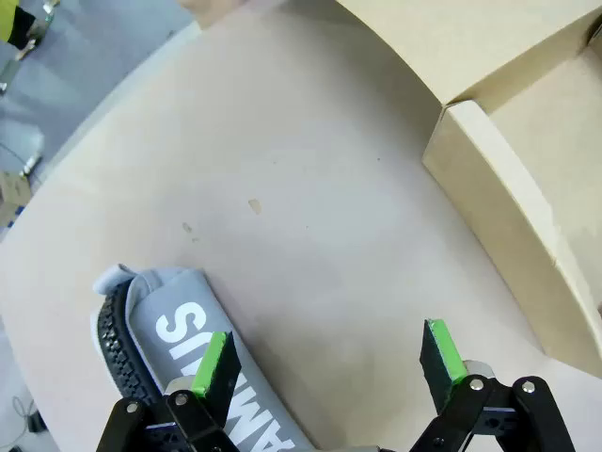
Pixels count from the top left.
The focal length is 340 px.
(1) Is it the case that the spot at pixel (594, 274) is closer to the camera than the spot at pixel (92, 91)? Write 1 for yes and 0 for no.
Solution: 1
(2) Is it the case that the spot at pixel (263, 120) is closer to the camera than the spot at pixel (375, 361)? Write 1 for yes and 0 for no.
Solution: 0
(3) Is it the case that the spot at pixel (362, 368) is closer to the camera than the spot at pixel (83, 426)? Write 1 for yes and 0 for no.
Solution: 1
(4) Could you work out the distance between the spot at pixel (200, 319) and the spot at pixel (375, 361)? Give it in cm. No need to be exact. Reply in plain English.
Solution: A string stretched from the spot at pixel (200, 319) to the spot at pixel (375, 361) would measure 13 centimeters.
